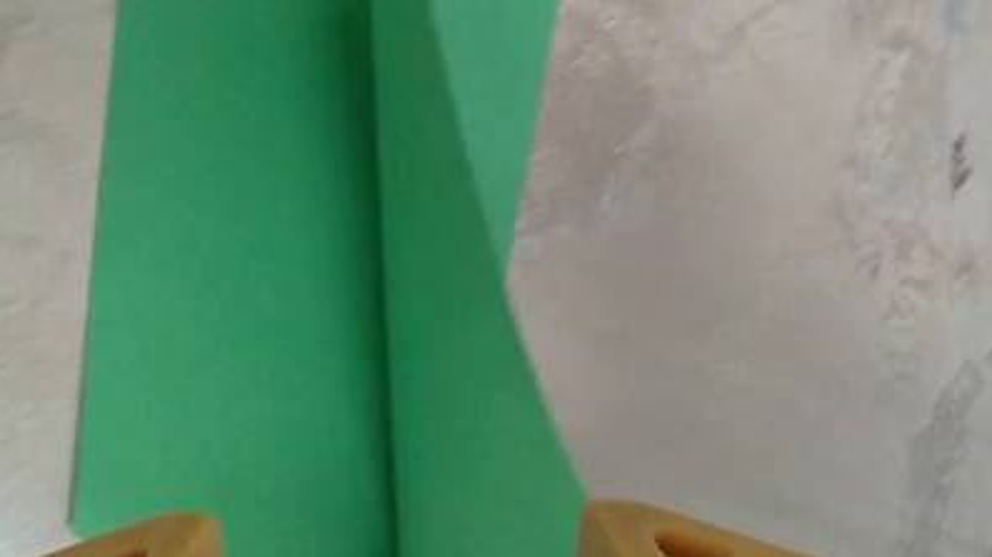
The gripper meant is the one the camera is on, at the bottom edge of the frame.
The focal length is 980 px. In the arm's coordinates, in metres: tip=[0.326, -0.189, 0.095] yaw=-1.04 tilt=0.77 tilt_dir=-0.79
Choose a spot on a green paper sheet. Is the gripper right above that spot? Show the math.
Green paper sheet: pixel (308, 373)
Spot straight below the gripper: (43, 313)
Error right in the picture: about 0.049 m
Error up in the picture: about -0.025 m
Picture right, in the arm's axes = (cos(yaw), sin(yaw)) = (cos(-1.04), sin(-1.04)) = (0.506, -0.862)
Picture up, in the arm's axes = (-sin(yaw), cos(yaw)) = (0.862, 0.506)
Move = error right * picture right + error up * picture up = 0.049 * (0.506, -0.862) + (-0.025) * (0.862, 0.506) = (0.003, -0.055) m
Goal = tip + move = (0.326, -0.189) + (0.003, -0.055) = (0.329, -0.244) m
Distance to move = sqrt(0.003^2 + (-0.055)^2) = 0.055 m
Lined up (within 0.02 m)? 0.055 >= 0.02, so no
